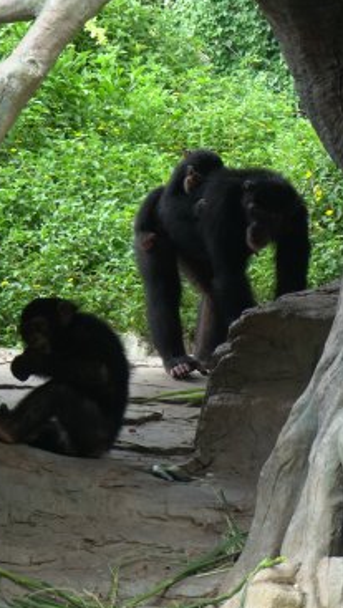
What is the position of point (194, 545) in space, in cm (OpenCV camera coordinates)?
(10, 100, 718)

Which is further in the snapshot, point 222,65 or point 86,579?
point 222,65

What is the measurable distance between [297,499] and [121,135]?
917 centimetres

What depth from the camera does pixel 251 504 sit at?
7.57m

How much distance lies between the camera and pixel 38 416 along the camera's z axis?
26.2ft

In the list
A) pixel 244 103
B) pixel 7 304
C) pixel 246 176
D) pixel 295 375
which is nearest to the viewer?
pixel 295 375

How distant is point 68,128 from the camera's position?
50.2 ft

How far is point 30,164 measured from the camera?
14285 millimetres

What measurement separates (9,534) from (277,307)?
197 centimetres

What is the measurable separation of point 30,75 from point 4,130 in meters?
0.19

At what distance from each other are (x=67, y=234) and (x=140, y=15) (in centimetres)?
556

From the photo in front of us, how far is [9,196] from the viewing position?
1348 cm

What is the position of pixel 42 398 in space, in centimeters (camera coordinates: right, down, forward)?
(-60, 43, 798)

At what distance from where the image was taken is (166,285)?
1063cm

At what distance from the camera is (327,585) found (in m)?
5.79

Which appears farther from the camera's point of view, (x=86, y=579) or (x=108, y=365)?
(x=108, y=365)

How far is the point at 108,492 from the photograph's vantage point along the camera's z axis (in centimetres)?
748

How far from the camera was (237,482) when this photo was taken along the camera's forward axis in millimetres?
7813

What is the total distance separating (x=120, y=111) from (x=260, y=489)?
9219 millimetres

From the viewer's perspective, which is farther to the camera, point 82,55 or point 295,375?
point 82,55

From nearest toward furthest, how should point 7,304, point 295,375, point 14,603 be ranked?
point 14,603
point 295,375
point 7,304

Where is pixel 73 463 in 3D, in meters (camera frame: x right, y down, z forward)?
(-0.44, 0.71, 7.73)

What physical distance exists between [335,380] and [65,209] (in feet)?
24.1
